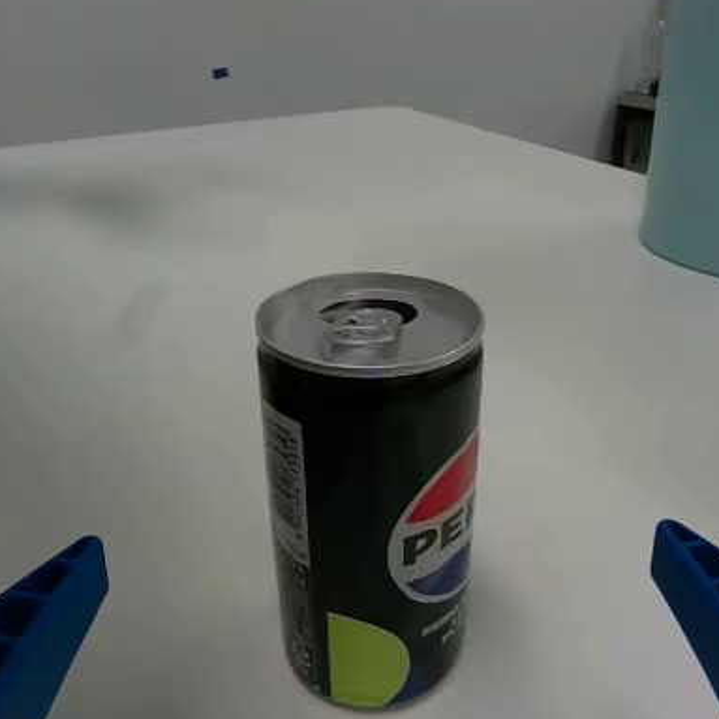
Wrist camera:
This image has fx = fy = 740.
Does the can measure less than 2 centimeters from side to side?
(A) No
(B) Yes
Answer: A
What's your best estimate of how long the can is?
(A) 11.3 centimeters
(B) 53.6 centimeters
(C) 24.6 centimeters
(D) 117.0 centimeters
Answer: A
